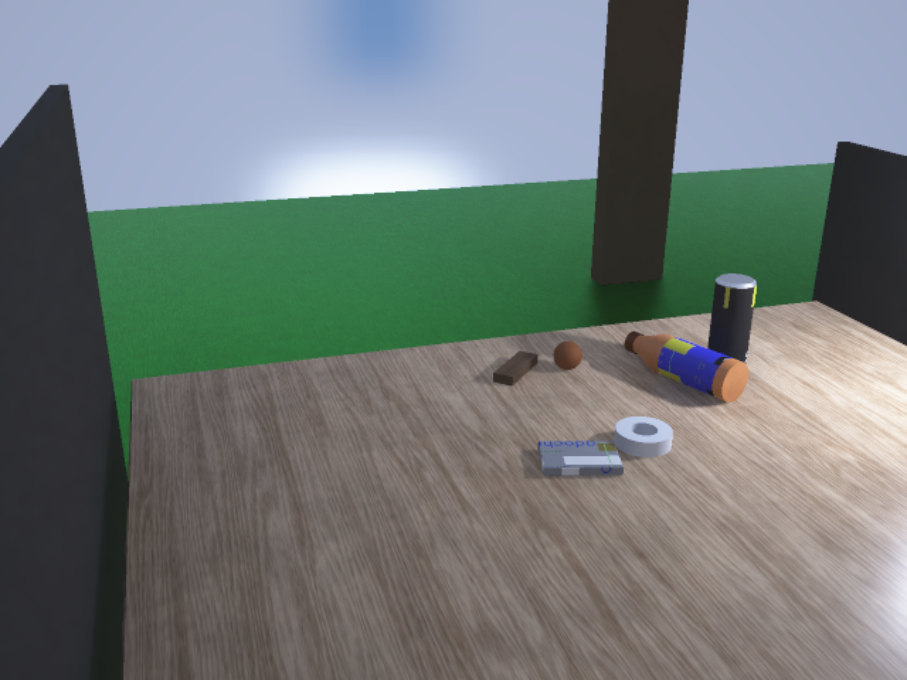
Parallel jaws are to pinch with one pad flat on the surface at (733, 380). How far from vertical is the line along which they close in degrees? 89 degrees
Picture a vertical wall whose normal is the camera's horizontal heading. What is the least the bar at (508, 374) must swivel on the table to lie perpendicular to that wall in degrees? 27 degrees
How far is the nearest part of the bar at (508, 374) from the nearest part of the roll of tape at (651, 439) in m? 0.180 m
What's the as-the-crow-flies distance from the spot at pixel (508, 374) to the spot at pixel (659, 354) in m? 0.205 m
